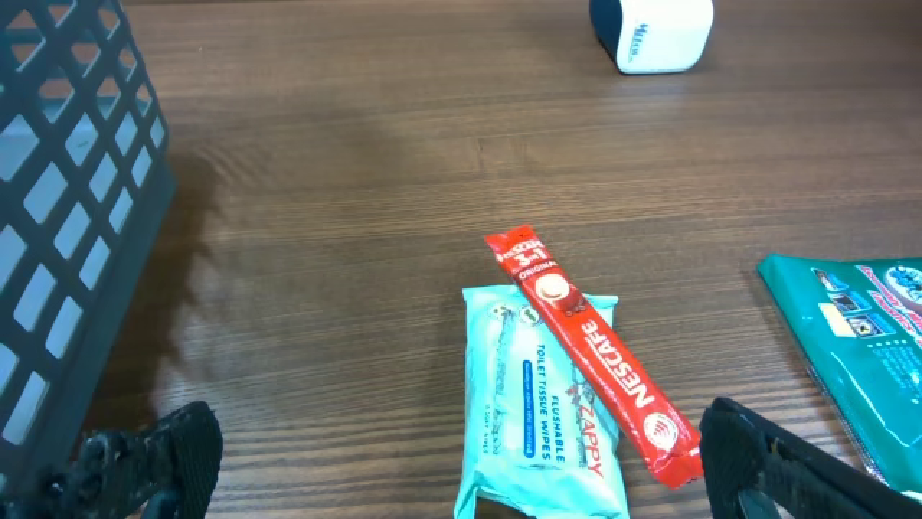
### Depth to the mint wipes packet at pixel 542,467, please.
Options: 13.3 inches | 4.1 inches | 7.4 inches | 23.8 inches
7.4 inches

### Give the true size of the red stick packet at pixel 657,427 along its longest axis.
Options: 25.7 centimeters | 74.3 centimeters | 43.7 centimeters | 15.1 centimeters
15.1 centimeters

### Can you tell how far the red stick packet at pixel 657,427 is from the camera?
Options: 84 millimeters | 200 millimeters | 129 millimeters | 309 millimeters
200 millimeters

